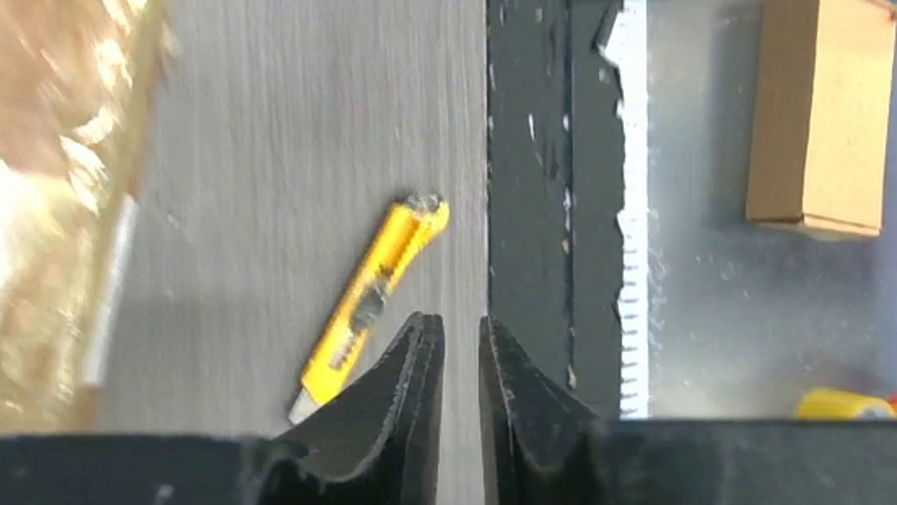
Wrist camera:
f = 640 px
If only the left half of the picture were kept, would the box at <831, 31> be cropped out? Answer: yes
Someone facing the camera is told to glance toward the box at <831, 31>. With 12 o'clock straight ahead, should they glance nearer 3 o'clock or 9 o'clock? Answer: 9 o'clock
